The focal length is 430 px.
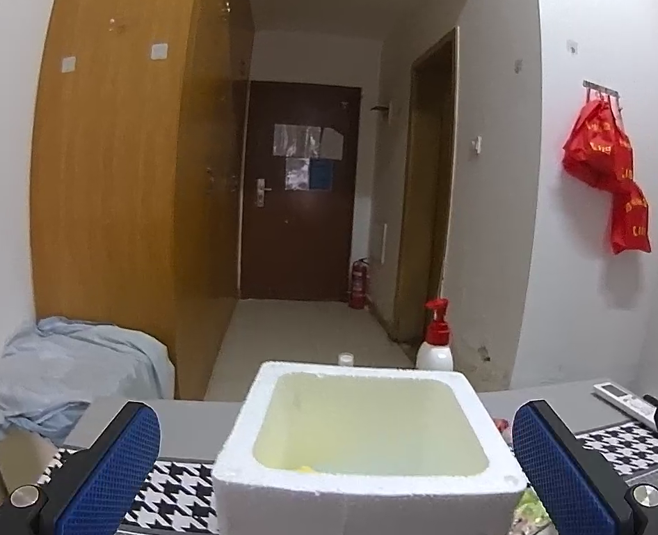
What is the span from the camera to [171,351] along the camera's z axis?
4.810ft

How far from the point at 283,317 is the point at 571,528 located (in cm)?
350.4

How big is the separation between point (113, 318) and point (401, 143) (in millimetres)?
2390

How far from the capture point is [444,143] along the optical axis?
8.185 ft

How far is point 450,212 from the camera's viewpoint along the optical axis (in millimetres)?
2211

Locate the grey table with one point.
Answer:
(547, 398)

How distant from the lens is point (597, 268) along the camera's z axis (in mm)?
1482

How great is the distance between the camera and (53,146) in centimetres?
127.0

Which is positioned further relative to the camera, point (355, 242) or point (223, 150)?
point (355, 242)

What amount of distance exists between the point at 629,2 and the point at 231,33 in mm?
2162

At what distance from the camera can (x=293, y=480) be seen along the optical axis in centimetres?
21.0

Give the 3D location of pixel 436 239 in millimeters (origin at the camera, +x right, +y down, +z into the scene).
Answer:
(701, -181, 2737)

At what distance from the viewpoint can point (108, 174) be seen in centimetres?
132.1

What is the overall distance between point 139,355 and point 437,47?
2.312m

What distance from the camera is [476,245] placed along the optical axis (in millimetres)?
1906

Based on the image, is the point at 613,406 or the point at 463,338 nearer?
the point at 613,406

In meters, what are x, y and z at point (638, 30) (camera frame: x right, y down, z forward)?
(1.379, -1.079, 1.326)

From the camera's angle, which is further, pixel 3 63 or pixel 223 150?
pixel 223 150
